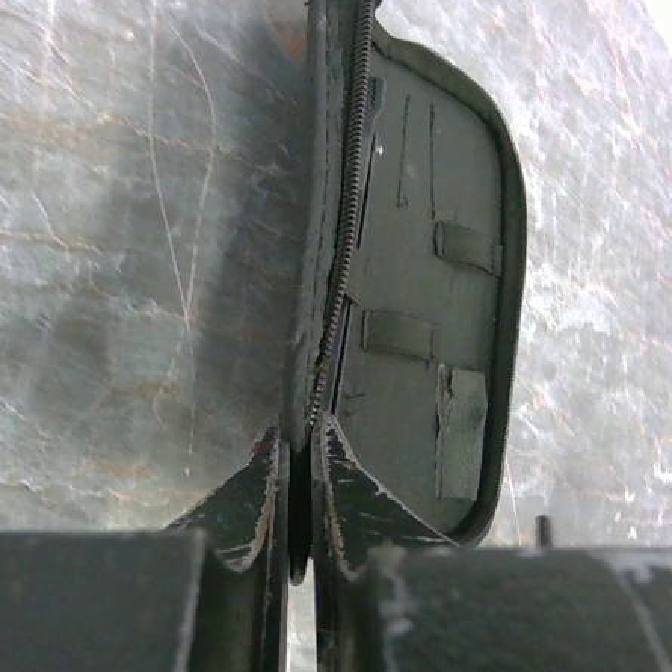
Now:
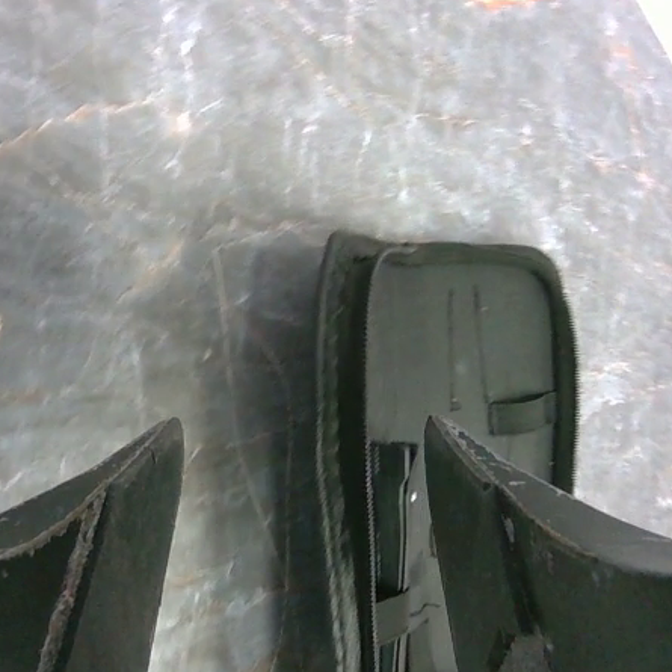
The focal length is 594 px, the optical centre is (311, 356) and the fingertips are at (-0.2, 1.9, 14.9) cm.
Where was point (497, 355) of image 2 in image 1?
[447, 181]
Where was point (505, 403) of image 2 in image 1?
[450, 227]
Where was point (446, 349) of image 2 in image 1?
[399, 146]
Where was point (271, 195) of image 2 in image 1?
out of view
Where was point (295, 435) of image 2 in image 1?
[216, 161]
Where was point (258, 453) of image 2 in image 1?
[172, 159]
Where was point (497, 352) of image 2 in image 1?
[447, 178]
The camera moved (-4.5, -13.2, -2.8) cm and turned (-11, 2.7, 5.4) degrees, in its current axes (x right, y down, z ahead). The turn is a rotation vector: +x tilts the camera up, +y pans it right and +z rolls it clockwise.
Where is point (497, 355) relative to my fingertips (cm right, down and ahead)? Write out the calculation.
In image 1: (447, 181)
Lens distortion: small
With the camera's turn undone = (447, 181) rotated by (11, -2.7, -5.4) degrees = (404, 38)
Shift in y = 38 − 355 = -317 px
Pixels from centre = 38 − 356 = -318 px
Depth = (focal length × move down − pixels from centre × move ahead) / shift = (594 × (-13.2) − (-318) × (-2.8)) / (-317) = (-7840.8 − 890.4) / (-317) = -8731.2 / (-317) = 27.5 cm
Right of the camera = (x − centre x) × depth / focal length = (497 − 311) × 27.5 / 594 = 8.6 cm
Down from the camera = (y − centre y) × depth / focal length = (355 − 356) × 27.5 / 594 = 0.0 cm
Offset = (right, down, depth) − fingertips = (8.6, 0.0, 27.5) − (-0.2, 1.9, 14.9) = (8.8, -1.9, 12.6) cm
Is that point where the fingertips would close? no
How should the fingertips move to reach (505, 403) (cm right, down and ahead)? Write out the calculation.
In image 1: (450, 227)
Lens distortion: small
With the camera's turn undone = (450, 227) rotated by (11, -2.7, -5.4) degrees = (410, 91)
Shift in y = 91 − 403 = -312 px
Pixels from centre = 91 − 356 = -265 px
Depth = (focal length × move down − pixels from centre × move ahead) / shift = (594 × (-13.2) − (-265) × (-2.8)) / (-312) = (-7840.8 − 742) / (-312) = -8582.8 / (-312) = 27.5 cm
Right of the camera = (x − centre x) × depth / focal length = (505 − 311) × 27.5 / 594 = 9.0 cm
Down from the camera = (y − centre y) × depth / focal length = (403 − 356) × 27.5 / 594 = 2.2 cm
Offset = (right, down, depth) − fingertips = (9.0, 2.2, 27.5) − (-0.2, 1.9, 14.9) = (9.2, 0.3, 12.6) cm
Is that point where the fingertips would close? no
